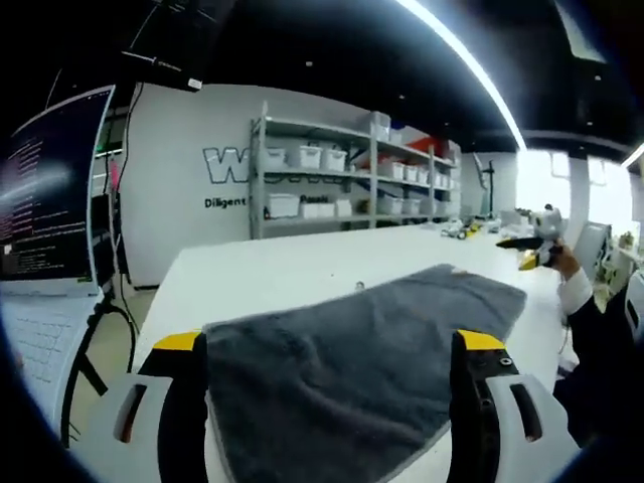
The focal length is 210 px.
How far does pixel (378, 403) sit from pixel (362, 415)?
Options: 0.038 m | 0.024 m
0.024 m
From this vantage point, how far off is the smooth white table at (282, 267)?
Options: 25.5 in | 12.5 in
25.5 in
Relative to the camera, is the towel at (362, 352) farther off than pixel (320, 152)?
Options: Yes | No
No
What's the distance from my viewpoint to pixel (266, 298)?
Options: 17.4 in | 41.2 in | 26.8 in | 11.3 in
17.4 in
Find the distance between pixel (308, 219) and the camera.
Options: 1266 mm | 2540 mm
2540 mm
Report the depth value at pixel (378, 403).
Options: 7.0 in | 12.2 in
7.0 in
